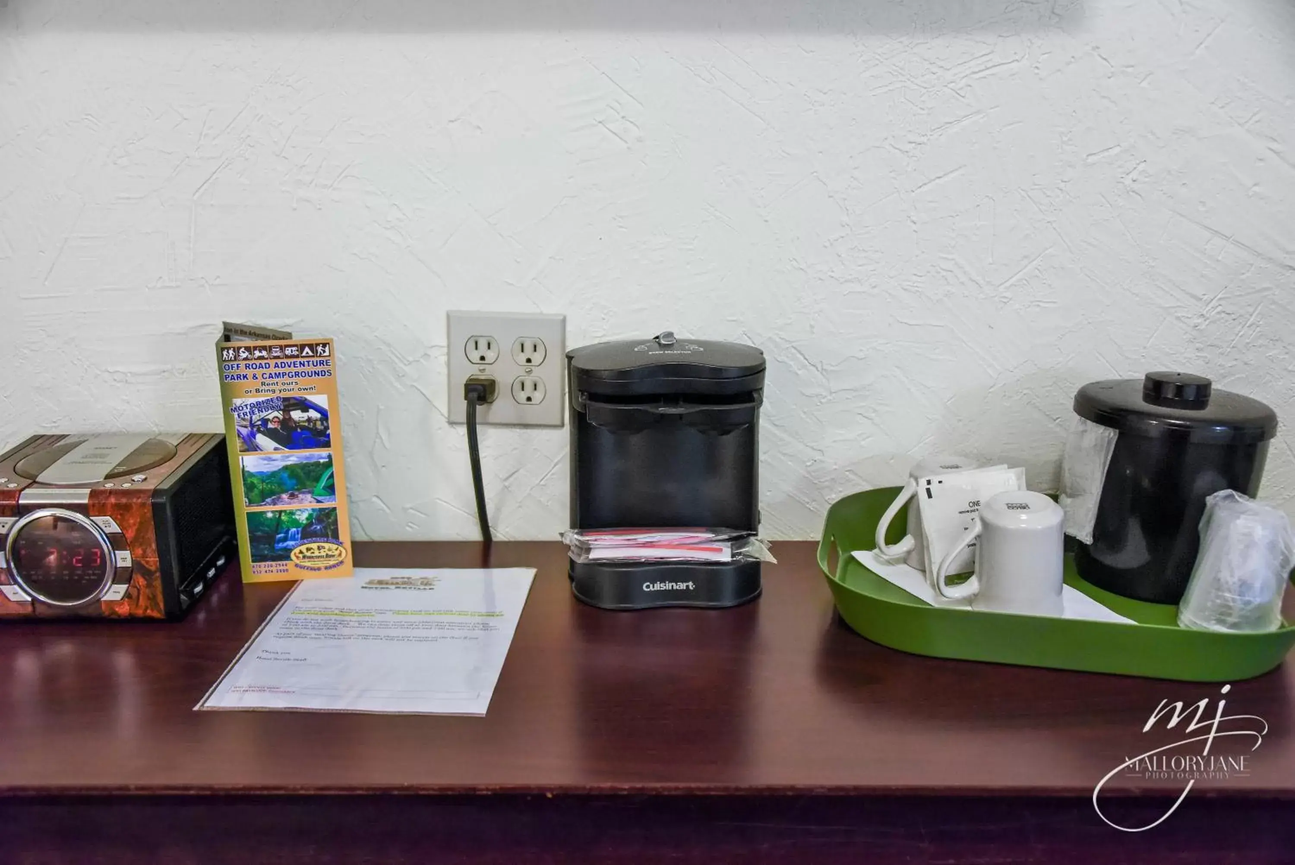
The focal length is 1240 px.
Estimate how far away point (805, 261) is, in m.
1.231
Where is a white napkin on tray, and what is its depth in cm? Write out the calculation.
Position in the image: (926, 591)
Edge pixels: (854, 554), (1133, 622)
Span in the image = sqrt((1133 - 854)^2 + (622 - 554)^2) = 287 px
Real span ≈ 26.4 cm
Depth = focal length * real span / span in the image = 1240 * 26.4 / 287 = 114.1 cm
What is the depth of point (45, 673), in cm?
102.4
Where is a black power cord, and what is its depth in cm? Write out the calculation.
Position in the image: (474, 452)
Edge pixels: (475, 376), (487, 544)
Span in the image = sqrt((487 - 475)^2 + (544 - 376)^2) = 168 px
Real span ≈ 16.8 cm
Depth = focal length * real span / span in the image = 1240 * 16.8 / 168 = 124.0 cm
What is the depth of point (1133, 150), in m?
1.204
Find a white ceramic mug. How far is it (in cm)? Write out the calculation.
Position in the image: (1012, 556)
Edge pixels: (980, 609), (1047, 496)
Span in the image = sqrt((1047 - 980)^2 + (609 - 496)^2) = 131 px
Real span ≈ 10.9 cm
Depth = focal length * real span / span in the image = 1240 * 10.9 / 131 = 103.2 cm
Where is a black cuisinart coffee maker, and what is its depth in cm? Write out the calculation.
Position in the image: (666, 462)
Edge pixels: (666, 333), (666, 605)
Span in the image = 605 - 333 = 272 px
Real span ≈ 24.8 cm
Depth = focal length * real span / span in the image = 1240 * 24.8 / 272 = 113.1 cm
